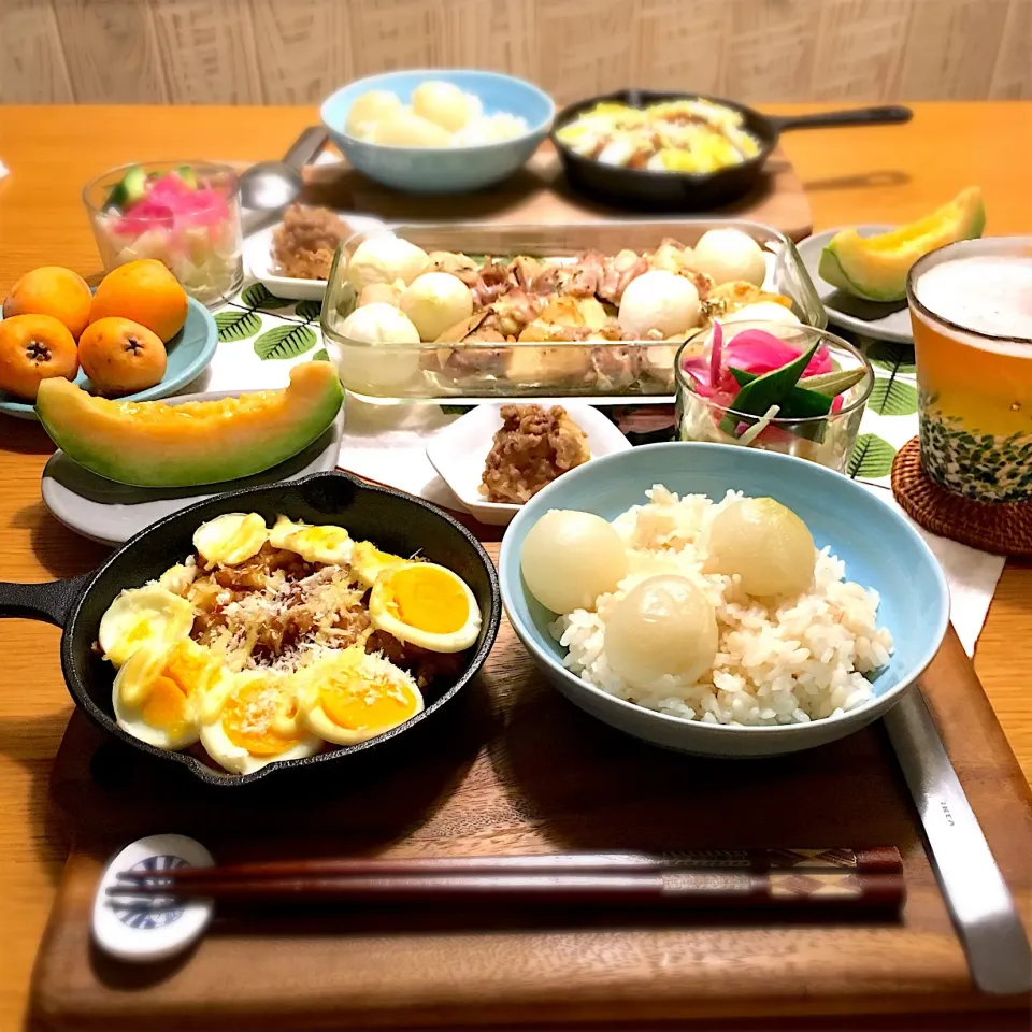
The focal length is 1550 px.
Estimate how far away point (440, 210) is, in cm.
88.0
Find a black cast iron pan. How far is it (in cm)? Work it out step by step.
Location: (690, 183)
Edge pixels: (568, 176), (909, 118)
Size in pixels = √((909 - 568)² + (176 - 118)²) = 346 px
True size ≈ 19.1 cm
Distance from the camera = focal length · true size / size in pixels = 1550 · 19.1 / 346 = 85.6 cm
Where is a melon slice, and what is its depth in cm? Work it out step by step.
Location: (190, 430)
Edge pixels: (53, 439), (334, 417)
Size in pixels = √((334 - 53)² + (439 - 417)²) = 282 px
True size ≈ 11.4 cm
Distance from the camera = focal length · true size / size in pixels = 1550 · 11.4 / 282 = 62.7 cm
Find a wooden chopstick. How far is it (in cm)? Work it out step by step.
Location: (553, 890)
Edge pixels: (106, 890), (902, 890)
Size in pixels = 902 - 106 = 796 px
True size ≈ 24.5 cm
Distance from the camera = focal length · true size / size in pixels = 1550 · 24.5 / 796 = 47.7 cm
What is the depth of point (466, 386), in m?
0.685
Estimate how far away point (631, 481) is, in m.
0.581
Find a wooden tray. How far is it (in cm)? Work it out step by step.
Location: (550, 199)
Edge pixels: (310, 195), (808, 203)
Size in pixels = √((808 - 310)² + (203 - 195)²) = 498 px
True size ≈ 28.5 cm
Distance from the camera = focal length · true size / size in pixels = 1550 · 28.5 / 498 = 88.7 cm
